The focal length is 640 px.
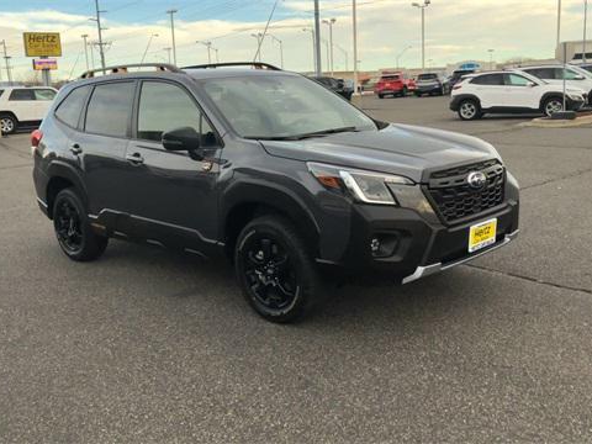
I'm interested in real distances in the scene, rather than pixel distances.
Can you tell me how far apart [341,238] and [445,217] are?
2.17 ft

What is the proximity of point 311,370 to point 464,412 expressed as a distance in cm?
90

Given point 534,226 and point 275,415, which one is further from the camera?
point 534,226

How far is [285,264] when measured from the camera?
412 cm

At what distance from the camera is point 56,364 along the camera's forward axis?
3.85 metres

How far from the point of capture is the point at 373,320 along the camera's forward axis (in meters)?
4.32

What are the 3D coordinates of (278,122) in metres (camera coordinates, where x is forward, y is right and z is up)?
(4.63, -0.13, 0.72)

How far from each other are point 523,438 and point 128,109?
3.87m

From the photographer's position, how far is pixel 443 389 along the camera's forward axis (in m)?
3.36

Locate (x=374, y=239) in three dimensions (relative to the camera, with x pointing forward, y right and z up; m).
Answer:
(3.69, 0.45, -0.10)

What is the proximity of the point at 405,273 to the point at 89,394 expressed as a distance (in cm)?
191

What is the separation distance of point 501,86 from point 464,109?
1493 millimetres

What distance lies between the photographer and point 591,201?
7727 millimetres

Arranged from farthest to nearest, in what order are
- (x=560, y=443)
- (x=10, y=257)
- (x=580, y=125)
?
(x=580, y=125) > (x=10, y=257) > (x=560, y=443)

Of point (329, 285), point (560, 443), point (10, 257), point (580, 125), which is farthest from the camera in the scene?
point (580, 125)

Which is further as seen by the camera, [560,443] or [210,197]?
[210,197]

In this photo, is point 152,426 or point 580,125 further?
point 580,125

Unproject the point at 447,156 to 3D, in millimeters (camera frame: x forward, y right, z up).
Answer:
(4076, 960, 419)

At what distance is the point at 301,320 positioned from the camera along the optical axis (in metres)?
4.22

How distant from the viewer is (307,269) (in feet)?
12.9

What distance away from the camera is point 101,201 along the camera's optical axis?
5475mm

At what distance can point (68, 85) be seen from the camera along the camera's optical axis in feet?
20.5

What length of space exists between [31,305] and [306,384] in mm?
2574
